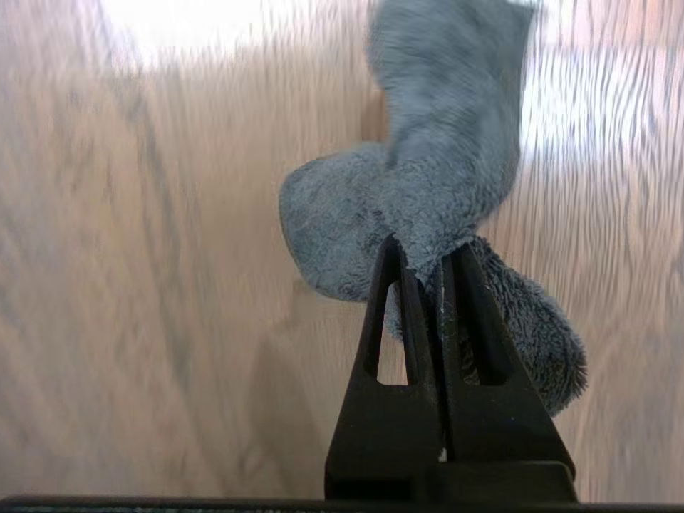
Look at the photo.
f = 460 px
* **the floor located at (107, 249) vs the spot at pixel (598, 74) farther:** floor located at (107, 249)
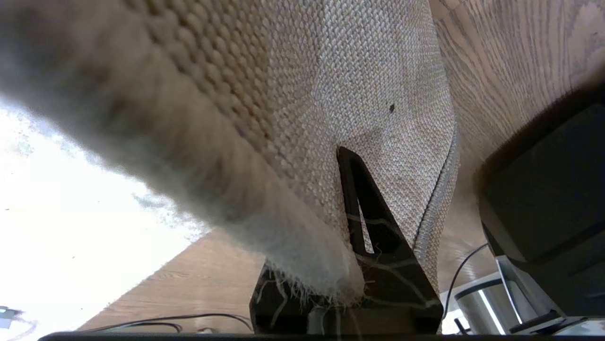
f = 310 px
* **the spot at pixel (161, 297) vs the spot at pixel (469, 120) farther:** spot at pixel (161, 297)
